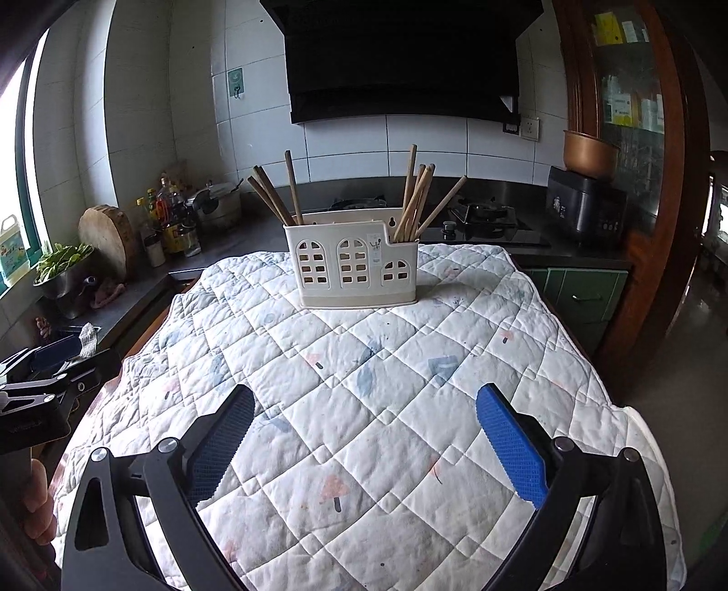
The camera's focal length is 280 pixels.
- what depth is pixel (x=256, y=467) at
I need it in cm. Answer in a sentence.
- In this image, the depth of pixel (x=256, y=467) is roughly 23.2 centimetres.
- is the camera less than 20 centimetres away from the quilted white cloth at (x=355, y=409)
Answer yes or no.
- no
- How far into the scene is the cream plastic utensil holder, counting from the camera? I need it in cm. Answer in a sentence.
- As far as I can tell, the cream plastic utensil holder is 41.0 centimetres from the camera.
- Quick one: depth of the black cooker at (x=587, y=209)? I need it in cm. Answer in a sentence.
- Along the camera's viewing axis, the black cooker at (x=587, y=209) is 63.5 centimetres out.
